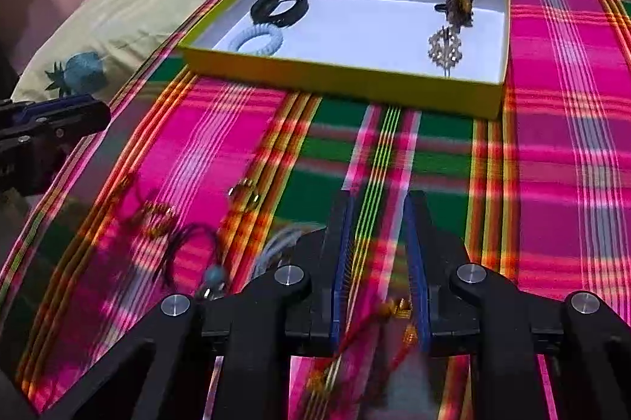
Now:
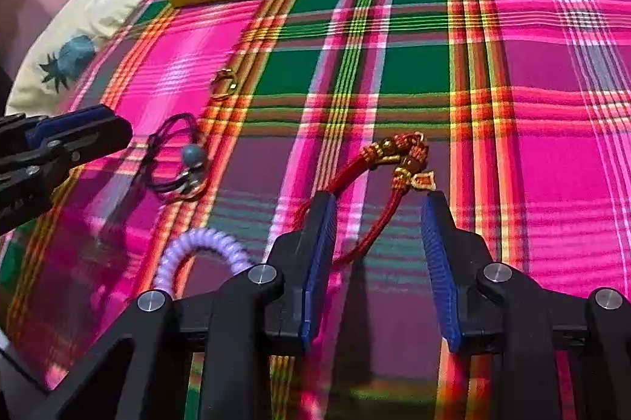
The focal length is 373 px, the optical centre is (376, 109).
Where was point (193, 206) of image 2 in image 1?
hidden
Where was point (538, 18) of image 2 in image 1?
[557, 172]
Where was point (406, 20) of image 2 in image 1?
[430, 157]
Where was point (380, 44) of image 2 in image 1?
[403, 184]
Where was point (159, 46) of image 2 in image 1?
[175, 120]
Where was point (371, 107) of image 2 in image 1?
[389, 257]
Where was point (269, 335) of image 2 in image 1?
on the gripper
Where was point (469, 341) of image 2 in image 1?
on the gripper
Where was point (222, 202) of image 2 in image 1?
hidden
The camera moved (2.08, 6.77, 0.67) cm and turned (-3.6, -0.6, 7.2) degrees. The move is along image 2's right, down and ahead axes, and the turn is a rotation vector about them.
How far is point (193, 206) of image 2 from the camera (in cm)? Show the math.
In image 1: hidden, so can't triangulate
Depth by eye ≈ 16.8 cm
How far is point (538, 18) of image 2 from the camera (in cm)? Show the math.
In image 1: (557, 172)
Lens distortion: too large to triangulate
Depth by eye ≈ 20.8 cm
